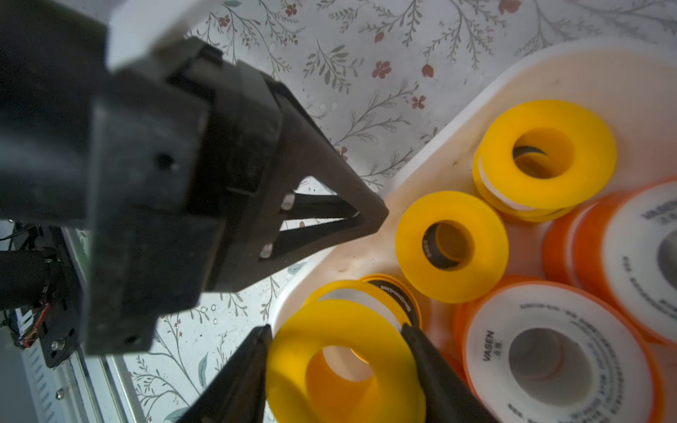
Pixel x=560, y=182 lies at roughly 0.12 m from the camera.
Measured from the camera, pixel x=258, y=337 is 0.09 m away.
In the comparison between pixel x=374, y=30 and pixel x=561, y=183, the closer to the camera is pixel x=561, y=183.
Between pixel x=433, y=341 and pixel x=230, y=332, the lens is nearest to pixel x=433, y=341.
